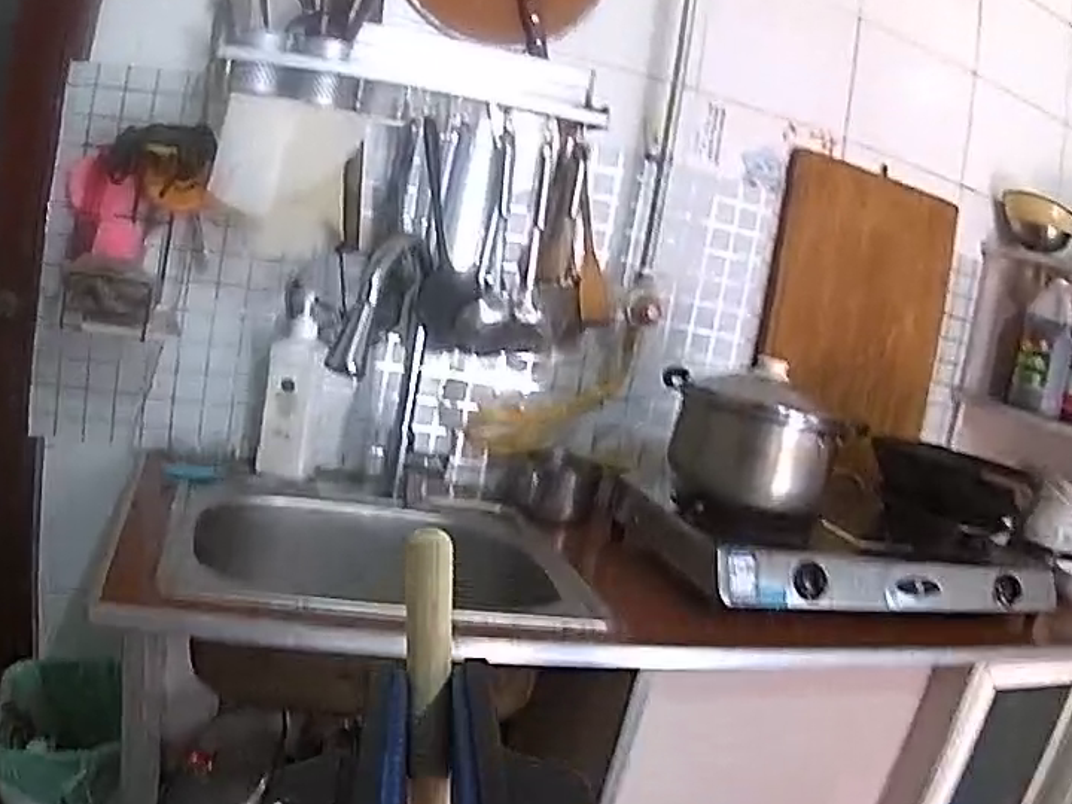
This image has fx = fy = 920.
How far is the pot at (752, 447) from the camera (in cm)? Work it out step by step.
True size: about 19.6 cm
Edges: (750, 370), (757, 513)
Apparent size = sqrt((757 - 750)^2 + (513 - 370)^2) = 143 px
Distance = focal length * true size / apparent size = 920 * 19.6 / 143 = 126.1 cm
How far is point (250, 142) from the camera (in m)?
1.168
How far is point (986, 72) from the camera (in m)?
1.532
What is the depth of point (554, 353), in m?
1.468
